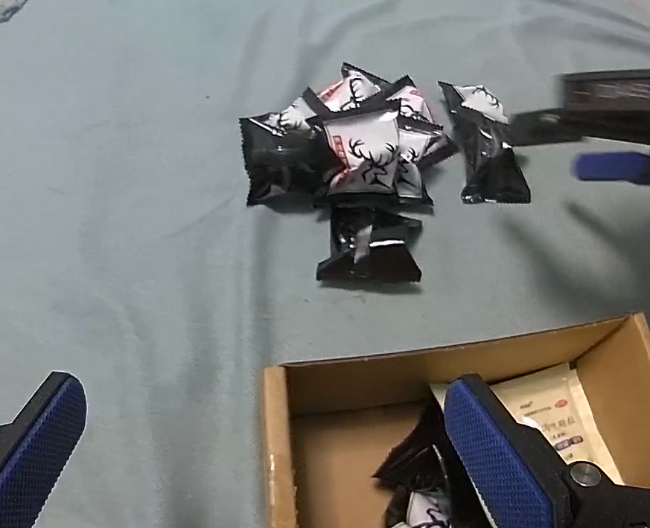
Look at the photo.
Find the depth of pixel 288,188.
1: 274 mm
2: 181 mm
1
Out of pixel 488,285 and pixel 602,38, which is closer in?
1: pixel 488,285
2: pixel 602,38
1
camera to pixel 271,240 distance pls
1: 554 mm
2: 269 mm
2
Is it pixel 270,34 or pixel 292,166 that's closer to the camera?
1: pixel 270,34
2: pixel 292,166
2
